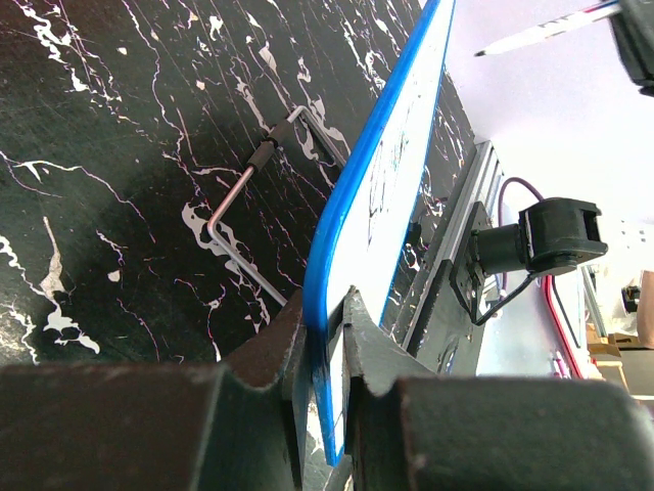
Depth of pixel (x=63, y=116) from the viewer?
I'd estimate 18.8 cm.
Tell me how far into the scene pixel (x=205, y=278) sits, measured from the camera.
About 23.0 cm.
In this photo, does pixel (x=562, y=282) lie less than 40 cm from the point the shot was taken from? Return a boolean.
False
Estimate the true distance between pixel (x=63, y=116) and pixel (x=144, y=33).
Around 7.8 cm, point to point.
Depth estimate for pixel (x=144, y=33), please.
23.0 cm.
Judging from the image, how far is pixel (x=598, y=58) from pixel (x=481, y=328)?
~46.2 cm
